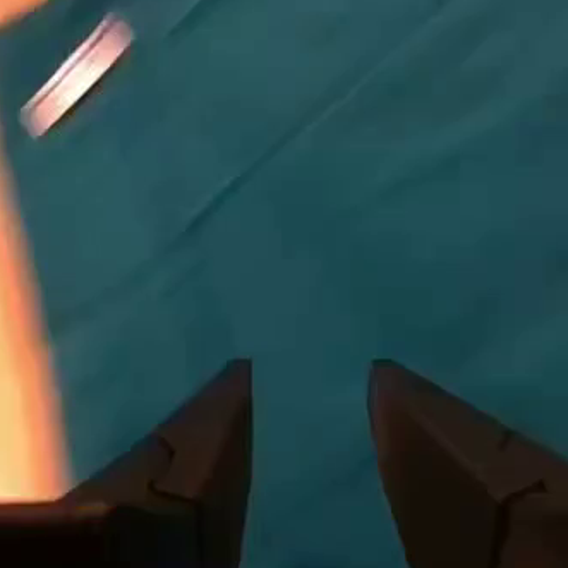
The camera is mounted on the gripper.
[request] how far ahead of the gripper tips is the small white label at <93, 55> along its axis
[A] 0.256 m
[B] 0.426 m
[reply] [A] 0.256 m
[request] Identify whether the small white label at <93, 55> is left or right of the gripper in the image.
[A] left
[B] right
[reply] [A] left
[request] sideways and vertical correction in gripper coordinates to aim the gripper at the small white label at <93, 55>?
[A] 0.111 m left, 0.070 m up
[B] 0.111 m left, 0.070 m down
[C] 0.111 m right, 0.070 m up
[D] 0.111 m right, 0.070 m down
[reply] [A] 0.111 m left, 0.070 m up
